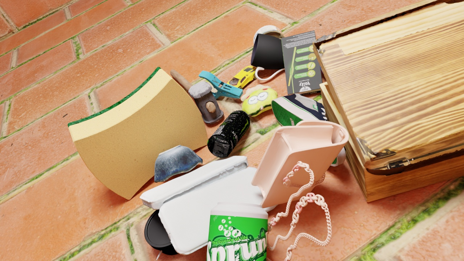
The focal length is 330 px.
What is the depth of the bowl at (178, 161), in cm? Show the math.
Opposite edges: (154, 178), (202, 159)
Physical size ≈ 10.9 cm
Apparent size = √((202 - 154)² + (178 - 159)²) = 52 px
Depth = focal length · physical size / apparent size = 330 · 10.9 / 52 = 69.2 cm
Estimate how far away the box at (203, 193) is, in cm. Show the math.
Opposite edges: (161, 222), (256, 172)
Physical size ≈ 19.3 cm
Apparent size = √((256 - 161)² + (222 - 172)²) = 107 px
Depth = focal length · physical size / apparent size = 330 · 19.3 / 107 = 59.5 cm
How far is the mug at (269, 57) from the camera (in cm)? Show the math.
Opposite edges: (266, 34), (266, 80)
Physical size ≈ 12.0 cm
Apparent size = 80 - 34 = 46 px
Depth = focal length · physical size / apparent size = 330 · 12.0 / 46 = 86.1 cm
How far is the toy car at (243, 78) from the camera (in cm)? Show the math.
Opposite edges: (232, 85), (256, 67)
Physical size ≈ 8.0 cm
Apparent size = √((256 - 232)² + (85 - 67)²) = 30 px
Depth = focal length · physical size / apparent size = 330 · 8.0 / 30 = 88.0 cm
